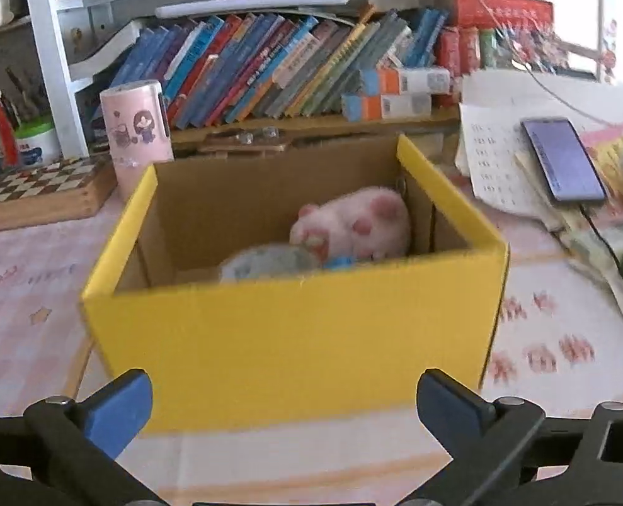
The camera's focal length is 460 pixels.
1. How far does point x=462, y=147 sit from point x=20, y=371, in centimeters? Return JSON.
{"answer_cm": 57.2}
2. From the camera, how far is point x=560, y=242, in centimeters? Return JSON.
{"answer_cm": 46.6}
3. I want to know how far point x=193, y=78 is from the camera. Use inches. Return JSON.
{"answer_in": 29.3}
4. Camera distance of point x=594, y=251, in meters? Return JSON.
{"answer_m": 0.414}
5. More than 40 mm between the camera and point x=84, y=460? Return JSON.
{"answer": true}
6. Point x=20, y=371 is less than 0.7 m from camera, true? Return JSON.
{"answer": true}
